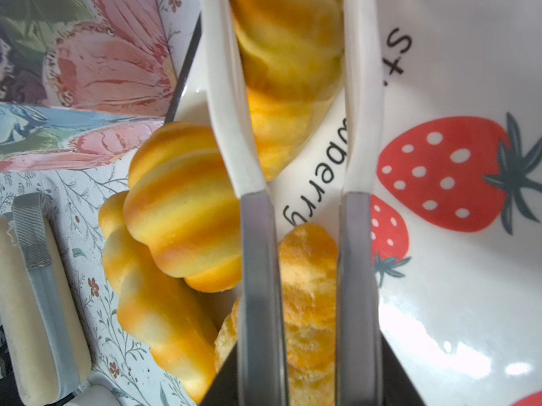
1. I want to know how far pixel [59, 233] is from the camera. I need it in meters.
About 0.346 meters from the camera.
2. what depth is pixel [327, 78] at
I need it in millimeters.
Pixel [327, 78] sits about 110 millimeters away.
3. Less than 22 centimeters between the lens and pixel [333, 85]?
yes
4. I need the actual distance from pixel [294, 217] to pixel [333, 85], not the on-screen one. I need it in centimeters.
~7.5 centimeters
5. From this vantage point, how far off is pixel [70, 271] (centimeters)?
I'd say 34.6 centimeters.
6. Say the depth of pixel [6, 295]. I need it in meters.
Estimated at 0.322 meters.
